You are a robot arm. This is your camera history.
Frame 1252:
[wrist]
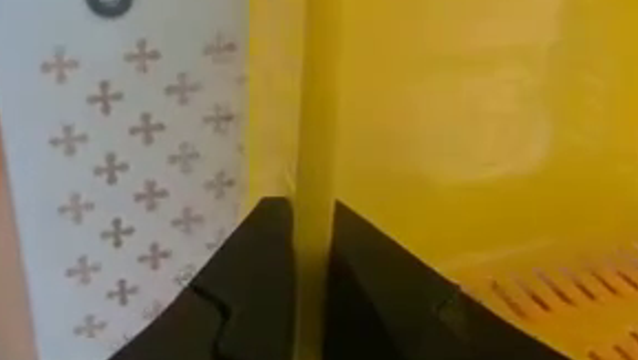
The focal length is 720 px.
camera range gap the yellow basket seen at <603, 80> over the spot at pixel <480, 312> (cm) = 12.9
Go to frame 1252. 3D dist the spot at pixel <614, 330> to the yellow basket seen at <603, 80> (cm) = 6.6
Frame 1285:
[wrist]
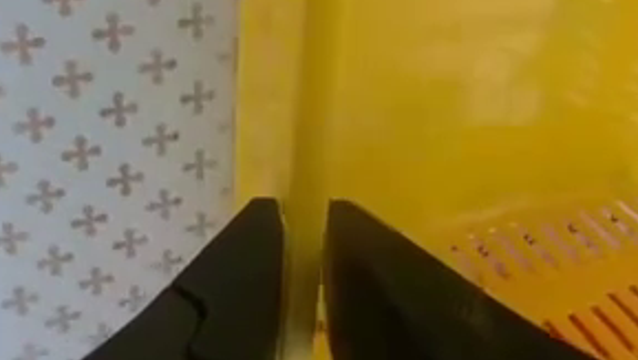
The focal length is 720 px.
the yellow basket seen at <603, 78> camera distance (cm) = 19.8
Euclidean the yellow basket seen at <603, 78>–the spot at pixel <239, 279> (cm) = 15.2
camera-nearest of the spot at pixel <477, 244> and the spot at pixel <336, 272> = spot at pixel <336, 272>
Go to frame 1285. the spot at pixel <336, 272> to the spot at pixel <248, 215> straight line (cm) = 1.4
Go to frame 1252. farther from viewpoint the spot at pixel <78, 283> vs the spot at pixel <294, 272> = spot at pixel <78, 283>
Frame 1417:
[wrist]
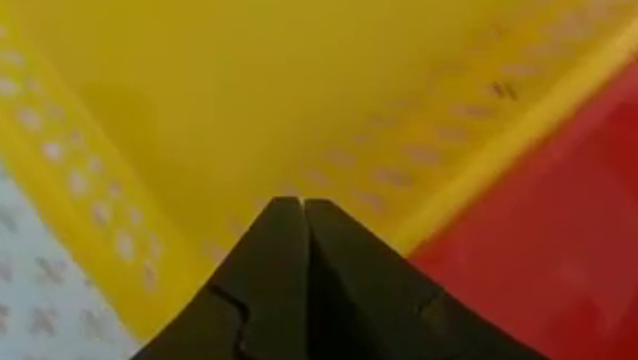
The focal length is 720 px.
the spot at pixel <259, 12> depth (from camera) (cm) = 17.1
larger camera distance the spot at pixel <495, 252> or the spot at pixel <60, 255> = spot at pixel <495, 252>
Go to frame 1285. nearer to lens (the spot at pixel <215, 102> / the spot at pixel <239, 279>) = spot at pixel <239, 279>
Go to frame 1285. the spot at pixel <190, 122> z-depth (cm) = 14.1
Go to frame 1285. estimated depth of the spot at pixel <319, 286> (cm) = 9.7
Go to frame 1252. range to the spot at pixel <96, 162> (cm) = 14.4
